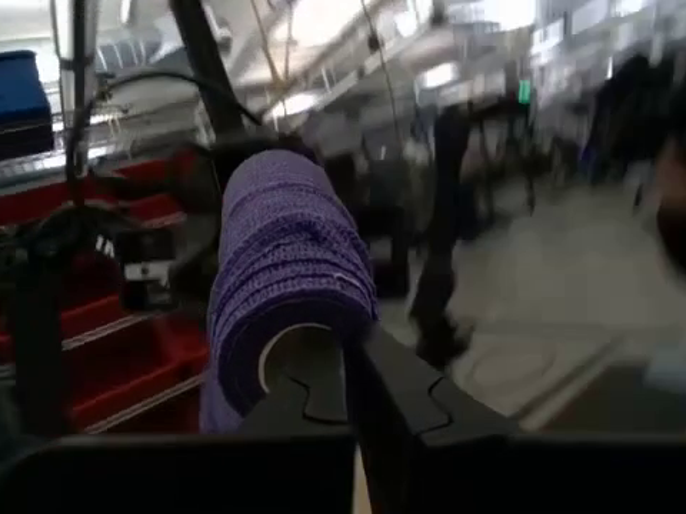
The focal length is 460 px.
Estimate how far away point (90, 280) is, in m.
1.753
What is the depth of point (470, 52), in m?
4.118
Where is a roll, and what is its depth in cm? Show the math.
Position in the image: (295, 277)
Edges: (213, 288), (376, 302)
Size in the image = √((376 - 213)² + (302 - 288)²) = 164 px
Actual size ≈ 3.8 cm
Distance = focal length · actual size / size in the image = 460 · 3.8 / 164 = 10.7 cm
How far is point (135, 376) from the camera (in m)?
1.774
